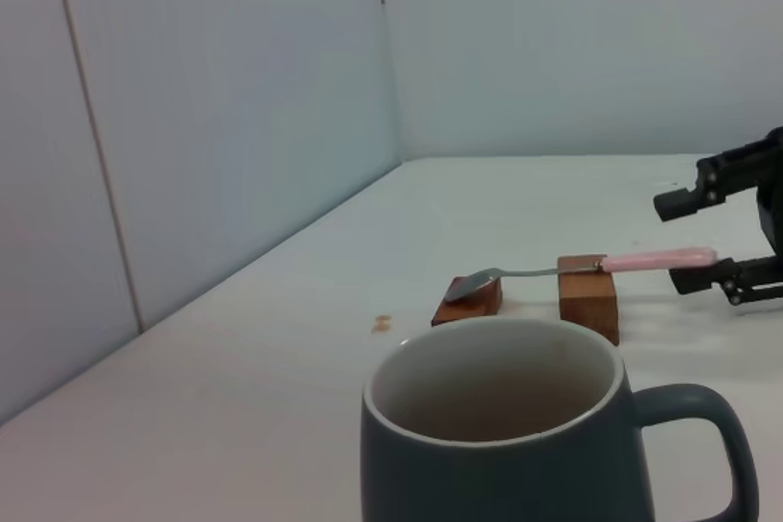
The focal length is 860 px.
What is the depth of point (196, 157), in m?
0.63
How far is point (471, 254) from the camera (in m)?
0.64
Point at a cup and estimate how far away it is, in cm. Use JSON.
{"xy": [494, 463], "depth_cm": 21.6}
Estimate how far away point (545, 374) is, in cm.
27.0
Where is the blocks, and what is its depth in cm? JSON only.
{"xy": [589, 296], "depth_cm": 46.3}
